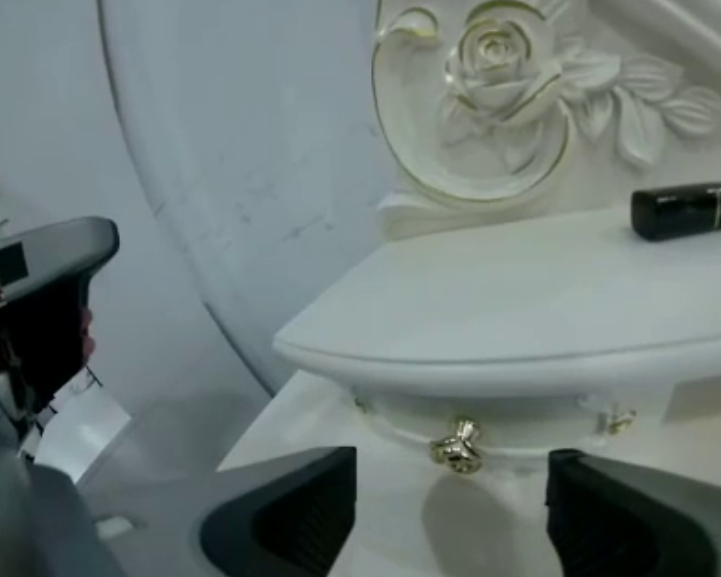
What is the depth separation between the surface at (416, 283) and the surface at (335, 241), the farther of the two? 17 cm
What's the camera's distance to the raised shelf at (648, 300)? 5 cm
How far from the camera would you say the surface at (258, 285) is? 44 cm
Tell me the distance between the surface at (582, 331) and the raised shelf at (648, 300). 3 cm
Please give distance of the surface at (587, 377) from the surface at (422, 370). 5 cm
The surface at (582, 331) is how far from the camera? 6 cm
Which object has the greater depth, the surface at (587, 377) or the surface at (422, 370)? the surface at (422, 370)
